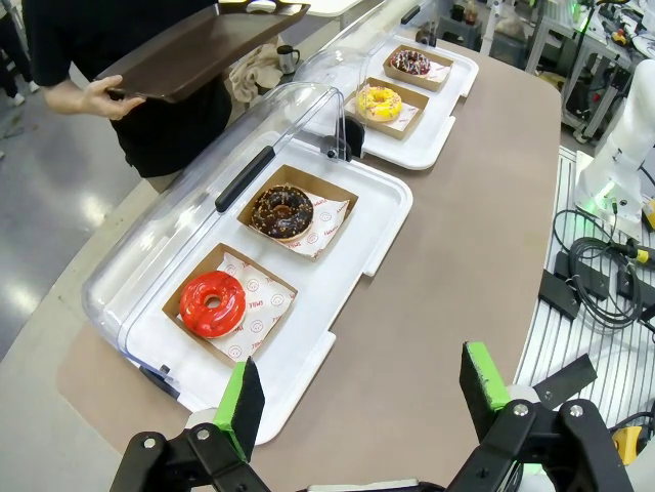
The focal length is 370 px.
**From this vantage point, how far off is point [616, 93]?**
Around 132.5 centimeters.

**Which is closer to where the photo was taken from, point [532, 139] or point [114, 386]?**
Point [114, 386].

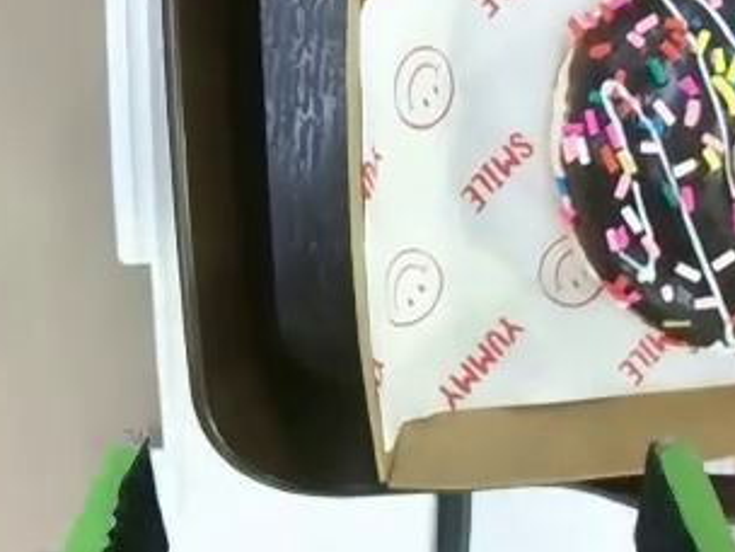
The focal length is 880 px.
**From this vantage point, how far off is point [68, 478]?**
Around 46.4 centimeters.

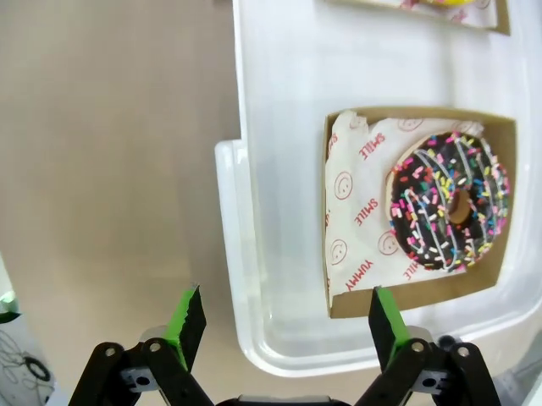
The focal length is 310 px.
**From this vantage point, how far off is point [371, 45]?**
Around 17.5 centimeters.

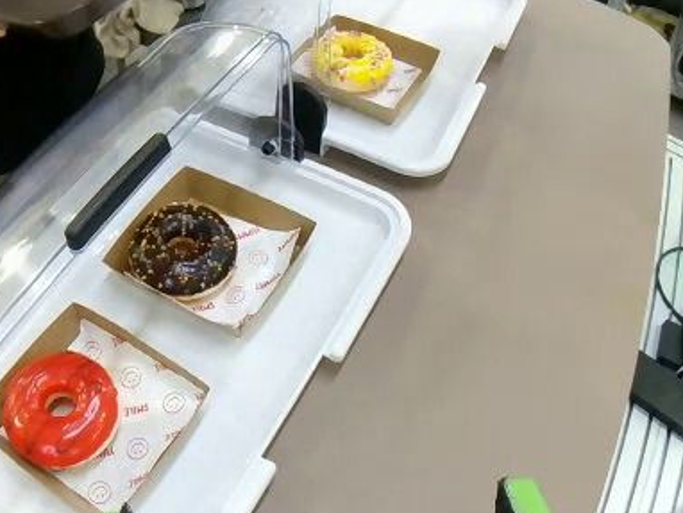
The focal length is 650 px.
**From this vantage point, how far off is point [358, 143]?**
Around 69.2 centimeters.

